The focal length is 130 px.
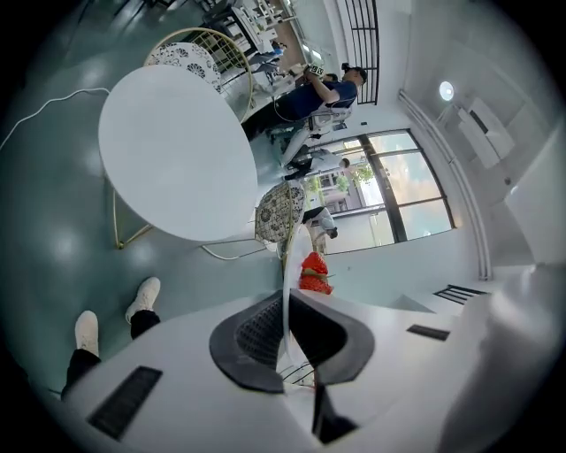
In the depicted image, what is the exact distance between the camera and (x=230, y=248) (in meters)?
1.17

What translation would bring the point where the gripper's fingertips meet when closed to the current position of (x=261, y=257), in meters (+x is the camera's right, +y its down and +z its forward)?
(-0.297, 0.337, 1.512)

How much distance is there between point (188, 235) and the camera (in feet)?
0.69

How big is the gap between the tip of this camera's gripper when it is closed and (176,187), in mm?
254

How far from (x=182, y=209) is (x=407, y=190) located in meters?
4.33

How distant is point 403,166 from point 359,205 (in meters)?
1.84

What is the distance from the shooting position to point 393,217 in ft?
8.93

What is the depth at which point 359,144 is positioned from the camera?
329.6 centimetres

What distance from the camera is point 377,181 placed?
9.972 ft

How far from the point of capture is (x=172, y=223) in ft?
0.60

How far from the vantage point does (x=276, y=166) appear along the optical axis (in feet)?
9.39

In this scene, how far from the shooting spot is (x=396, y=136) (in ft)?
10.03

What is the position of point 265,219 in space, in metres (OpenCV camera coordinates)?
(-0.112, -0.034, 0.784)

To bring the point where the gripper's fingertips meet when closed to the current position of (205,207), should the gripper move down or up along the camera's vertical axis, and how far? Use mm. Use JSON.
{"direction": "up", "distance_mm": 92}

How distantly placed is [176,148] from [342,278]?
3115 millimetres

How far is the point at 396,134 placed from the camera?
120.28 inches

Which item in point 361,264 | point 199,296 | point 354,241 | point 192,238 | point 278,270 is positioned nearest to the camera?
point 192,238

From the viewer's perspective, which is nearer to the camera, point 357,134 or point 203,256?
point 203,256

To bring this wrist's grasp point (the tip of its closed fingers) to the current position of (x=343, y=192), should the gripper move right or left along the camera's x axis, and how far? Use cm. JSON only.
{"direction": "right", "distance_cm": 163.4}

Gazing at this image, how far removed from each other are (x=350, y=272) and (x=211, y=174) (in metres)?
3.03

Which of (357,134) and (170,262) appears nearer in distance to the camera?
(170,262)

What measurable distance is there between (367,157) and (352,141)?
2.361 ft

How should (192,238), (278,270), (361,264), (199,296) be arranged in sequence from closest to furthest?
(192,238) → (199,296) → (278,270) → (361,264)

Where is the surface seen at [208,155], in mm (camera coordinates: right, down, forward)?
(-190, -175, 284)

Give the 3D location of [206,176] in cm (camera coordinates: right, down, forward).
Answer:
(-18.1, -11.4, 27.4)

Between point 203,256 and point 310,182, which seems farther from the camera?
point 310,182

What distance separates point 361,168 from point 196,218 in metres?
4.20
